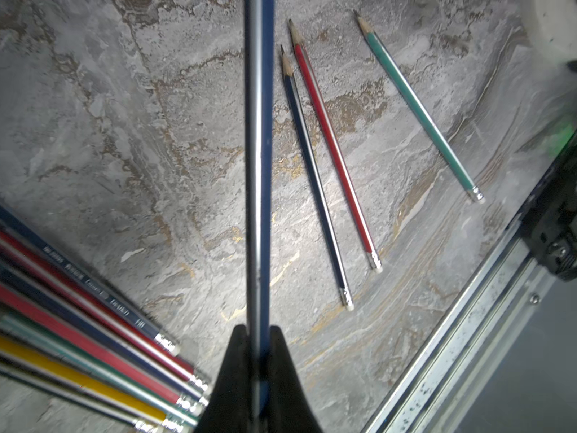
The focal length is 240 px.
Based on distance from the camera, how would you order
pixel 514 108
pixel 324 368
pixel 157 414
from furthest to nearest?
pixel 514 108, pixel 324 368, pixel 157 414

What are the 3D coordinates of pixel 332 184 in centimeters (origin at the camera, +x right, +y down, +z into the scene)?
(3.1, -2.3, 18.6)

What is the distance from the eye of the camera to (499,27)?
220 mm

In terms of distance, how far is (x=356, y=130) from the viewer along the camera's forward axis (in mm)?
187

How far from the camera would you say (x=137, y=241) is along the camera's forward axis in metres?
0.143

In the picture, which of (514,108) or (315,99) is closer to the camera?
(315,99)

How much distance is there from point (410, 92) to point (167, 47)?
174 millimetres

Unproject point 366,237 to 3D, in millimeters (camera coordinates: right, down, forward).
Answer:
(58, 14, 196)

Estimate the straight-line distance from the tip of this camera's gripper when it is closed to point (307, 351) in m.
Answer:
0.119

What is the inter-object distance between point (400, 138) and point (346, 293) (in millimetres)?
122

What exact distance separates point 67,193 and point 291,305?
16.3cm

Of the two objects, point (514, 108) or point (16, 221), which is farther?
point (514, 108)

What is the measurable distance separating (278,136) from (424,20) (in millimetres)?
146

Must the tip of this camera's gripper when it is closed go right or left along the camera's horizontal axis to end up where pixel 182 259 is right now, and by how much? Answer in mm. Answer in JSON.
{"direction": "left", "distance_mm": 59}

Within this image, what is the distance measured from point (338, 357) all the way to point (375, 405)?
64 millimetres

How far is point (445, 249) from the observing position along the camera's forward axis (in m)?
0.235

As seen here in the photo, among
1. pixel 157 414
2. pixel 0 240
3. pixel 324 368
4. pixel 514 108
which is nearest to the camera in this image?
pixel 0 240

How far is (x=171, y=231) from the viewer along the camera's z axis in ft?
0.490

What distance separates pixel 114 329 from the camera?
143mm

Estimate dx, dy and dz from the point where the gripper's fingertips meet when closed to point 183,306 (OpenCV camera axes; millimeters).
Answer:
(-60, 11, 62)

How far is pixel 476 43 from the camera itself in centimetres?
21.4

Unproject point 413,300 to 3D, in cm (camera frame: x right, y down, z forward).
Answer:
(10.7, 6.8, 23.1)

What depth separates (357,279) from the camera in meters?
0.206

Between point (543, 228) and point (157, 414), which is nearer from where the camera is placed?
point (157, 414)

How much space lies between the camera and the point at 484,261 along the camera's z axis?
255mm

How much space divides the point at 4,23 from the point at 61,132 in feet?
0.183

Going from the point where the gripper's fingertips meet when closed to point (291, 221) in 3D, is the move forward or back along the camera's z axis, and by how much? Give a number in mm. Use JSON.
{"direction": "forward", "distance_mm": 82}
